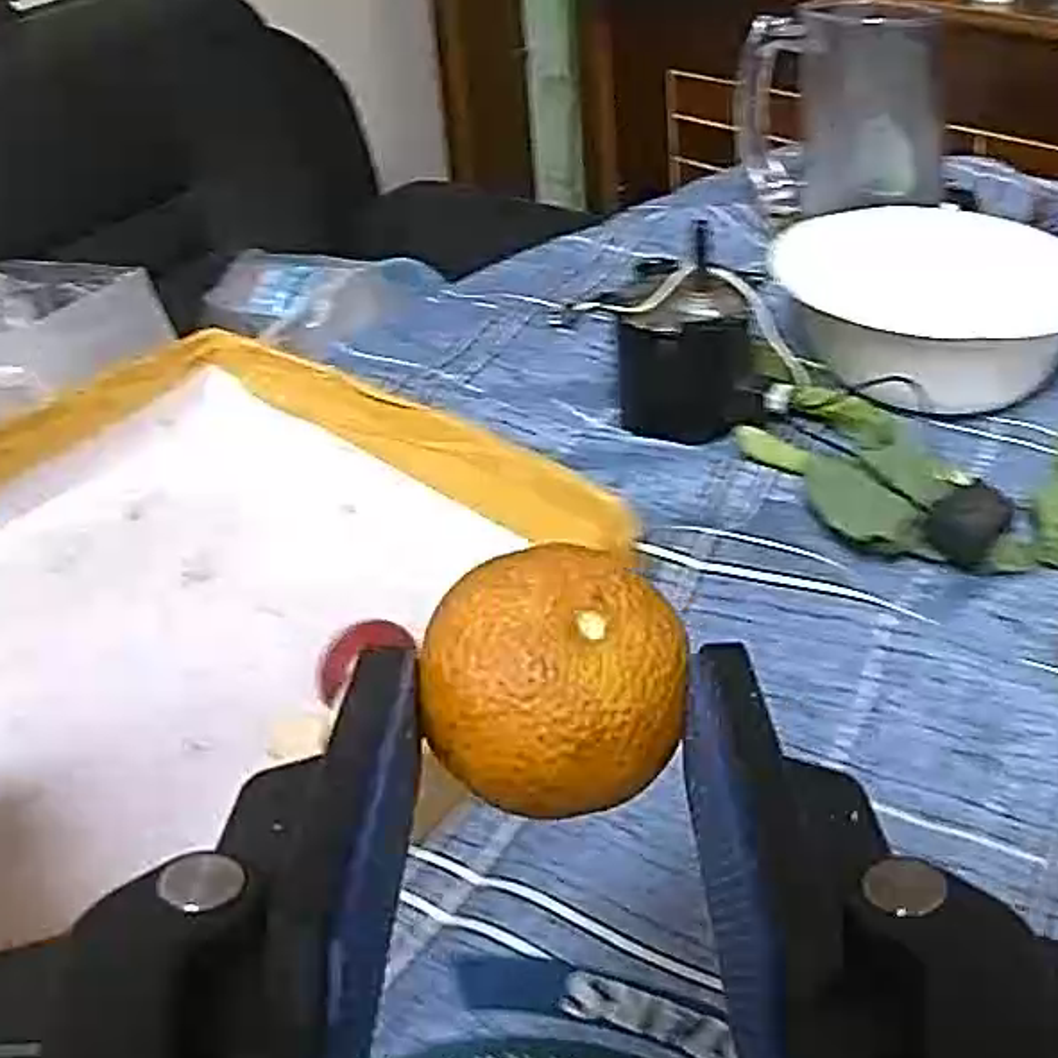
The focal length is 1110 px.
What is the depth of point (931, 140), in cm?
53.8
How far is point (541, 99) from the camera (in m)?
1.533
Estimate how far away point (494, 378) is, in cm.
50.1
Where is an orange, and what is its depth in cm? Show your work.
Position in the image: (552, 663)
Edge pixels: (419, 681), (684, 681)
Size in the image = 684 - 419 = 265 px
Real size ≈ 2.8 cm
Depth = focal length · real size / size in the image = 1110 · 2.8 / 265 = 11.7 cm
